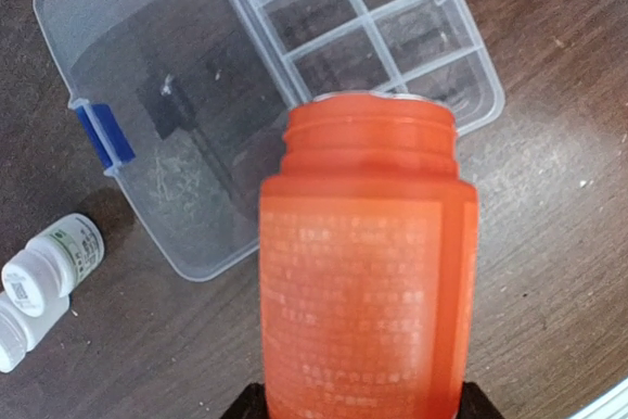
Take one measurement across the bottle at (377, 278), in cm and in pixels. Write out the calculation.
Actual size ≈ 4.5 cm
Edge pixels: (260, 278), (473, 278)
Size in pixels = 473 - 260 = 213 px
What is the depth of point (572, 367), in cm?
19.7
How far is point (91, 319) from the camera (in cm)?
16.7
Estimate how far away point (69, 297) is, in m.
0.161
